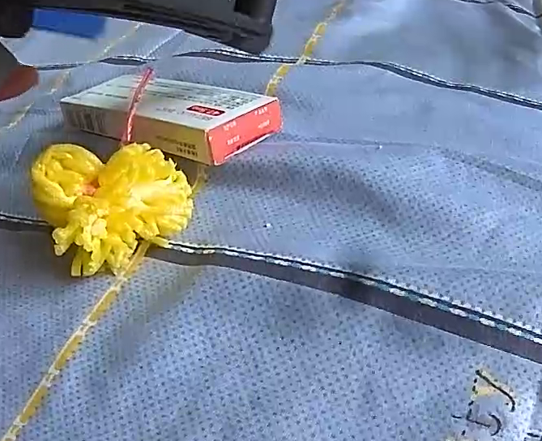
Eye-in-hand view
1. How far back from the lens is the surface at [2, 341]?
Close to 15.3 centimeters.
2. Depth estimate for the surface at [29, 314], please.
Estimated at 16.1 centimeters.
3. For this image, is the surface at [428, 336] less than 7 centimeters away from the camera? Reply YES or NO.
NO
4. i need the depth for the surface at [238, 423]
About 12.4 centimeters.
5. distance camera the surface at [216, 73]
The depth is 27.1 centimeters.
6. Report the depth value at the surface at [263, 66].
That's 27.0 centimeters.
